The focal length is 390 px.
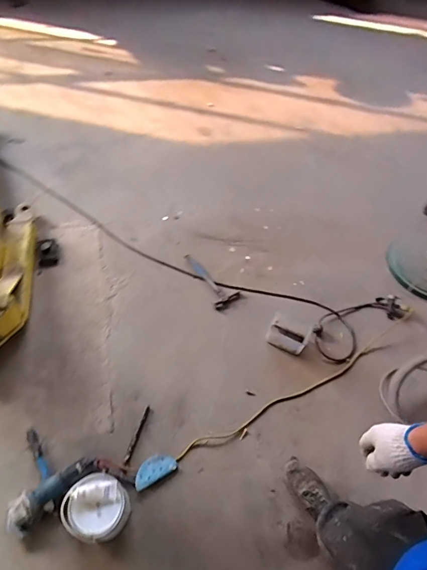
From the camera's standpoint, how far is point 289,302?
1.561 metres

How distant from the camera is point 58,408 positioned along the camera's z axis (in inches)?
51.12

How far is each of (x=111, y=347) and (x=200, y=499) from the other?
59.8 cm

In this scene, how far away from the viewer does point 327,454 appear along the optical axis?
50.86 inches

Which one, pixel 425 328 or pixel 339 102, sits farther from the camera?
pixel 339 102

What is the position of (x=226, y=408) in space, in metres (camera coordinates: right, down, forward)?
(0.046, 0.423, 1.347)

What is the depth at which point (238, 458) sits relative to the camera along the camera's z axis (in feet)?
4.178

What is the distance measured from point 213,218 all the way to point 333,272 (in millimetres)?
600

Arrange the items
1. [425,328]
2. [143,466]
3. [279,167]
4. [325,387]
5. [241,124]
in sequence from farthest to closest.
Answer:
[241,124], [279,167], [425,328], [325,387], [143,466]

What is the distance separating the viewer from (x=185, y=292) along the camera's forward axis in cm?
159.7

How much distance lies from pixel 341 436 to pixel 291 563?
41.3 centimetres

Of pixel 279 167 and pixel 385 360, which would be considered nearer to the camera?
pixel 385 360

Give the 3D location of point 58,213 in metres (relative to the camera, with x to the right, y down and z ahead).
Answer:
(-0.709, -0.325, 1.797)

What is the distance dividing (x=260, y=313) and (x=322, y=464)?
564 mm

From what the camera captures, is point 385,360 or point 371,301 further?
point 371,301

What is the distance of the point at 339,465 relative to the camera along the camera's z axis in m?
1.277

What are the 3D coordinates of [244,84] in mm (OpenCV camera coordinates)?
(196, -1275, 2495)

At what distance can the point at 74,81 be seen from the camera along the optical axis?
2.493 metres

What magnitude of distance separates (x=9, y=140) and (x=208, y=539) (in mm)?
2161

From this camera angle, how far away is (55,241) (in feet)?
5.607

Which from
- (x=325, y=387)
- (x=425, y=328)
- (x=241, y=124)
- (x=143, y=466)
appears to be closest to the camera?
(x=143, y=466)

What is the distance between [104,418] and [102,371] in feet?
0.528

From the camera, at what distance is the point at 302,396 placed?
1389 millimetres
